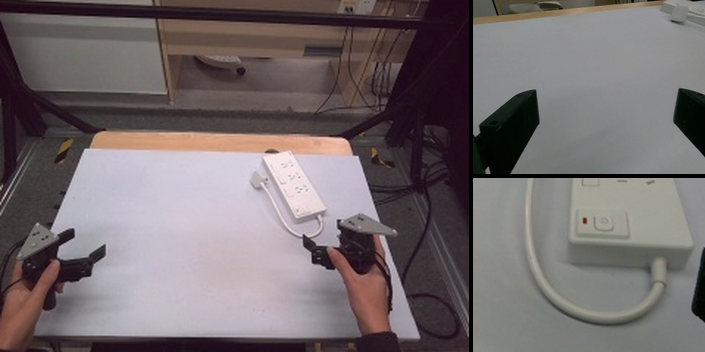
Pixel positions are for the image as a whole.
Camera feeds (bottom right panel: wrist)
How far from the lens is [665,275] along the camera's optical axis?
213 mm

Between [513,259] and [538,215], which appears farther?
[538,215]

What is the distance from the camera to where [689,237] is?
216mm

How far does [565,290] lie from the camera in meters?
0.208

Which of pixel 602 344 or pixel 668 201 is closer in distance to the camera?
pixel 602 344

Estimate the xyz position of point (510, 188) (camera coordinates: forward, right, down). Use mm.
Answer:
(271, -76, -76)

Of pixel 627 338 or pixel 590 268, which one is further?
pixel 590 268

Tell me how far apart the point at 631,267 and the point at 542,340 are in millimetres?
86

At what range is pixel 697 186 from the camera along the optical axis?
0.289 m

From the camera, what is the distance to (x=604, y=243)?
207mm

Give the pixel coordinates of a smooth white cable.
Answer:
(539, 273)

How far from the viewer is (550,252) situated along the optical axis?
0.742 ft

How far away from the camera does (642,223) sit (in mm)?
219

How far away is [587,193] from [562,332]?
11.2 centimetres

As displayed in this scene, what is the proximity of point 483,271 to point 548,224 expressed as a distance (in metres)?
0.069

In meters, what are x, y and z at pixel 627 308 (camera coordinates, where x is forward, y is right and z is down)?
(0.205, 0.024, 0.029)

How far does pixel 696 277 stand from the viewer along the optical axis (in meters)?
0.224
